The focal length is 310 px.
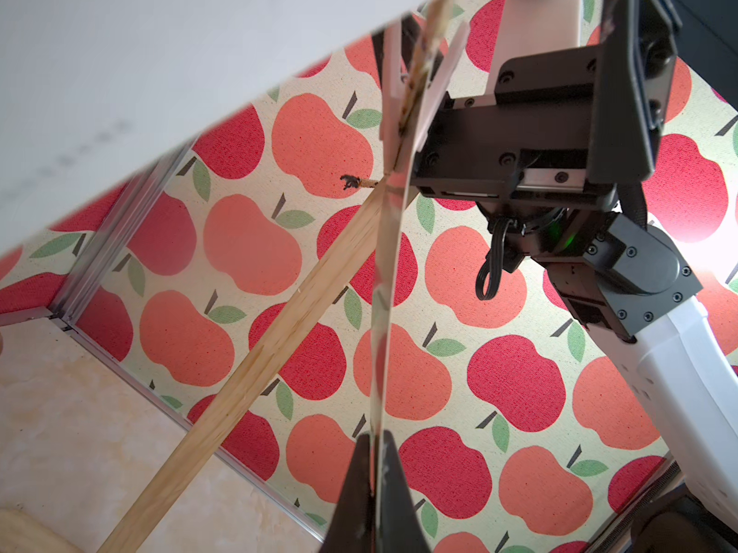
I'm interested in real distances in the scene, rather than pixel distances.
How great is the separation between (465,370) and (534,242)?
1.302ft

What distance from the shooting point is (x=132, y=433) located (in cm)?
43.1

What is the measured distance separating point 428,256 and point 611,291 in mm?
345

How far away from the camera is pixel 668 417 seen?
0.213 m

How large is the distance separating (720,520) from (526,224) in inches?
10.49

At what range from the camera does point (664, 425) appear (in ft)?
0.725

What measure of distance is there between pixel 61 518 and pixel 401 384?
441 millimetres

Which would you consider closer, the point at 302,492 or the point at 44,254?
the point at 44,254

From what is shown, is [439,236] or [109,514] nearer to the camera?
[109,514]

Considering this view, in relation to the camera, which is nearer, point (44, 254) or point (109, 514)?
point (109, 514)

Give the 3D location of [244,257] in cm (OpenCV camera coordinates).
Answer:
(-22.0, -3.2, 54.6)

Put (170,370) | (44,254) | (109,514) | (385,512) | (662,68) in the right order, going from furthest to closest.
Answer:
1. (170,370)
2. (44,254)
3. (109,514)
4. (662,68)
5. (385,512)

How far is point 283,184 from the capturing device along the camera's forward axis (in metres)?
0.535

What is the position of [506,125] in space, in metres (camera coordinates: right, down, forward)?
(0.066, -0.068, 0.148)

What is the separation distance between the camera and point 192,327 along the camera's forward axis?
55.8 cm

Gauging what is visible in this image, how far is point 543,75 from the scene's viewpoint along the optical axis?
0.463 feet

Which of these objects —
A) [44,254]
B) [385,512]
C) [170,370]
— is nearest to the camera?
[385,512]

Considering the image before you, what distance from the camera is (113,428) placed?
42.0 centimetres

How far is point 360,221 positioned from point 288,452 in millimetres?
502

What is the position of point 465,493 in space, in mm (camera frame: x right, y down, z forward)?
(177, 371, 570)

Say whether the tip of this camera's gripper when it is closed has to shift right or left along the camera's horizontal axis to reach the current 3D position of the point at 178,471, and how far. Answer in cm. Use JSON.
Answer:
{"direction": "left", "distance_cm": 16.0}

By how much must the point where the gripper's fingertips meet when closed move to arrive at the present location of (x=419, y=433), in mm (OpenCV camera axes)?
(91, 216, 465)

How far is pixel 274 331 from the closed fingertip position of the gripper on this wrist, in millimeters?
165

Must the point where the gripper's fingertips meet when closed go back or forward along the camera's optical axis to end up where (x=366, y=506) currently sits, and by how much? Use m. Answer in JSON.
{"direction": "back", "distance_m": 0.029}

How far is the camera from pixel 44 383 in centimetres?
40.4

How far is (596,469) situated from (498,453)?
18.1cm

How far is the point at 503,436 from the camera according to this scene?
22.01 inches
